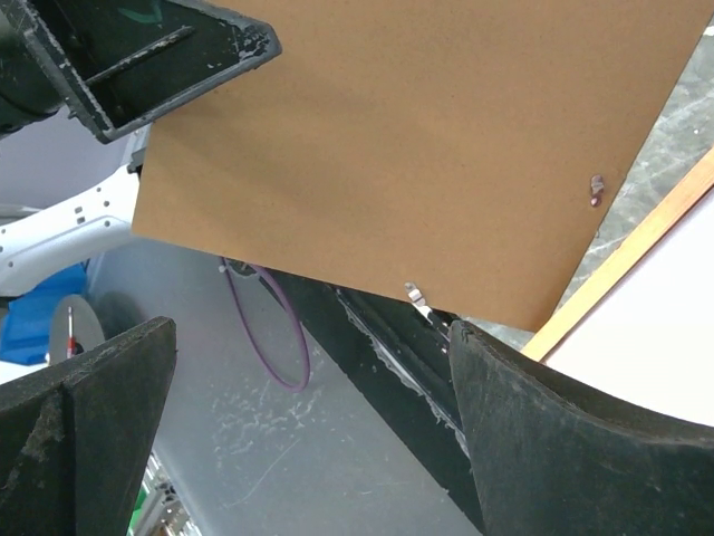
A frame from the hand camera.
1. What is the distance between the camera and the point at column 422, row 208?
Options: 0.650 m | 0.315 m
0.315 m
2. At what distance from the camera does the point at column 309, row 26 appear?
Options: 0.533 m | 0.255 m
0.255 m
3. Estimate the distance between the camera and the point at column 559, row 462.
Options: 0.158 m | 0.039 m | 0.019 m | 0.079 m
0.079 m
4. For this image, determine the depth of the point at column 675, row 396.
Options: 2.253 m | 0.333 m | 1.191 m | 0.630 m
0.333 m
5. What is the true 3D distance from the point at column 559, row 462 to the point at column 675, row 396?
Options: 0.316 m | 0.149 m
0.316 m
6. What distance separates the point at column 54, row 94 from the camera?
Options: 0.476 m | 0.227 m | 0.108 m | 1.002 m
0.227 m
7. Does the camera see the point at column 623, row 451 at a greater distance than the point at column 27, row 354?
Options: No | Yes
No
